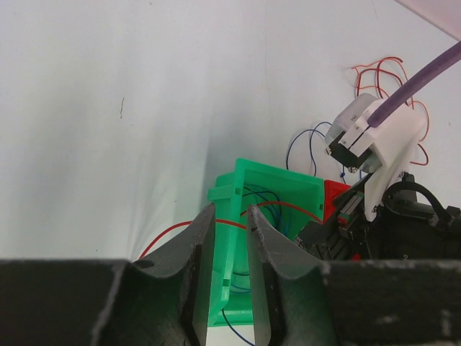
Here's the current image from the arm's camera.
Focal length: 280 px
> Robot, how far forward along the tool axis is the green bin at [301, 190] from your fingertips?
0.126 m.
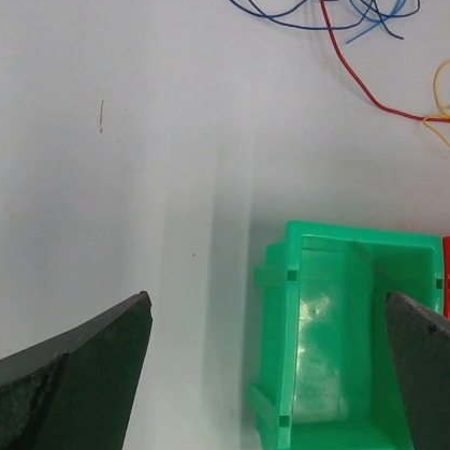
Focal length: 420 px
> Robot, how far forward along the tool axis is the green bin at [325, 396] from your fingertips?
0.044 m.
